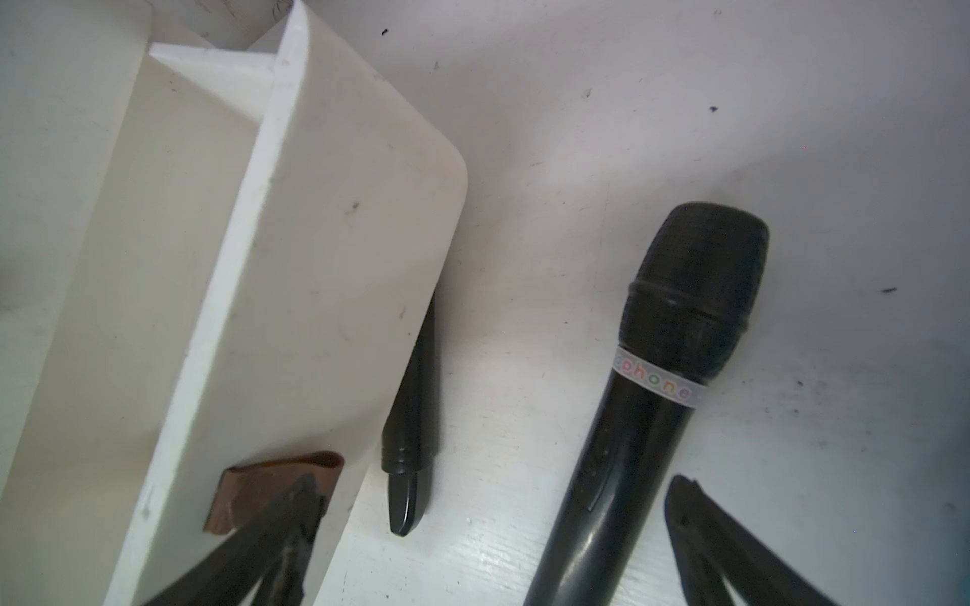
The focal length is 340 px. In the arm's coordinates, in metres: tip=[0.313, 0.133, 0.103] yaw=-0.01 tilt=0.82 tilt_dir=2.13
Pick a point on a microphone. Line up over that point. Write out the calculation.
Microphone: at (629, 461)
Going straight down, the gripper lands at: (584, 440)
Error right in the picture ~ 0.027 m
Error up in the picture ~ 0.000 m
Picture right, in the arm's axes = (cos(yaw), sin(yaw)) = (cos(-0.01), sin(-0.01)) = (1.000, -0.010)
Picture up, in the arm's axes = (-sin(yaw), cos(yaw)) = (0.010, 1.000)
Move = error right * picture right + error up * picture up = 0.027 * (1.000, -0.010) + 0.000 * (0.010, 1.000) = (0.027, 0.000) m
New position = tip + move = (0.313, 0.133) + (0.027, 0.000) = (0.340, 0.133) m
Distance to move = sqrt(0.027**2 + 0.000**2) = 0.027 m
Lined up before moving (within 0.02 m)? 0.027 >= 0.02, so no
